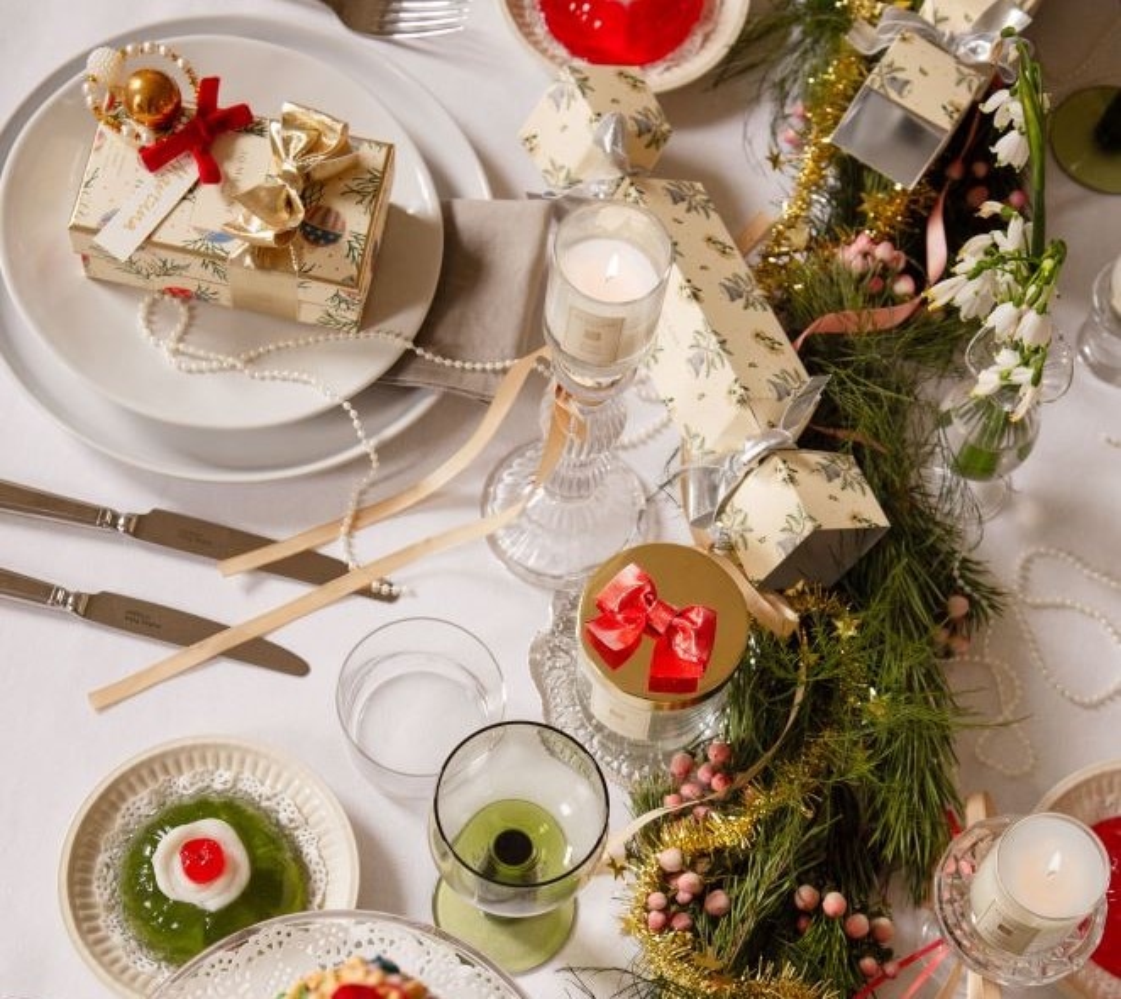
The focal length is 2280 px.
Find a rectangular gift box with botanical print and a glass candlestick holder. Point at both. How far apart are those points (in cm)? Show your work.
Rectangular gift box with botanical print: pixel (215, 254), depth ≈ 129.8 cm
Glass candlestick holder: pixel (588, 398), depth ≈ 127.4 cm
Gap in the image plane ≈ 22.8 cm
Depth gap = 129.8 - 127.4 = 2.4 cm
Distance = √(gap in the image plane² + depth gap²) = √(22.8² + 2.4²) = 22.9 cm
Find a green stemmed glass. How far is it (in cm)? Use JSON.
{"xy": [515, 840], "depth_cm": 125.1}
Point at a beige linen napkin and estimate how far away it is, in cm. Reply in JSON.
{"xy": [481, 295], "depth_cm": 138.0}
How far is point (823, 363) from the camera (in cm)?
134.7
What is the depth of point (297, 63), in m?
1.402
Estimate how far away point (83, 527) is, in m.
1.315
